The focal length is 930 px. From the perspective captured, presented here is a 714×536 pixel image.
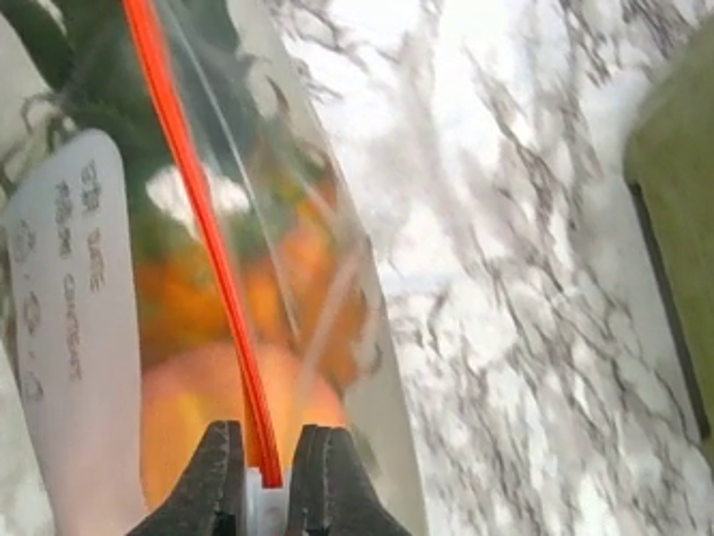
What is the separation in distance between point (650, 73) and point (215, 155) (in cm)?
36.3

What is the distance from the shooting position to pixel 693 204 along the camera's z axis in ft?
1.303

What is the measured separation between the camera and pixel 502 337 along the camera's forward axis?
0.435 meters

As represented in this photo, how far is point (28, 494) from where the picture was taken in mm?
378

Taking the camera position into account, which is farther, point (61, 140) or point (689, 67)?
point (689, 67)

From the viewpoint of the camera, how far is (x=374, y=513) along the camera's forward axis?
10.1 cm

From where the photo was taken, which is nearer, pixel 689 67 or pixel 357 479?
pixel 357 479

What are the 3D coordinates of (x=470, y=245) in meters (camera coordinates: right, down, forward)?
(0.053, -0.010, 0.444)

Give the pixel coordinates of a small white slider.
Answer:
(266, 509)

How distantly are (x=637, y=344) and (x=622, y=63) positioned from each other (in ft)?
0.480

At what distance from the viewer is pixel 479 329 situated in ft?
1.424

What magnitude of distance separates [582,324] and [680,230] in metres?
0.065

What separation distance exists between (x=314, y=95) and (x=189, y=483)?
1.159 feet

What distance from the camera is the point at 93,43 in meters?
0.200

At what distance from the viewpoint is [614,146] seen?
0.473 metres

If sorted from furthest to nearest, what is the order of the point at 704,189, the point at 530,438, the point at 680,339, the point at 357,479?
the point at 680,339
the point at 530,438
the point at 704,189
the point at 357,479

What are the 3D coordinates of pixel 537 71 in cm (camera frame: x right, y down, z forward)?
(9.0, -9.8, 47.5)

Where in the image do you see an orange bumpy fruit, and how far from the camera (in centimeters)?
(215, 288), 17.9 centimeters

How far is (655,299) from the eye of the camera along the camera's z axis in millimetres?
455
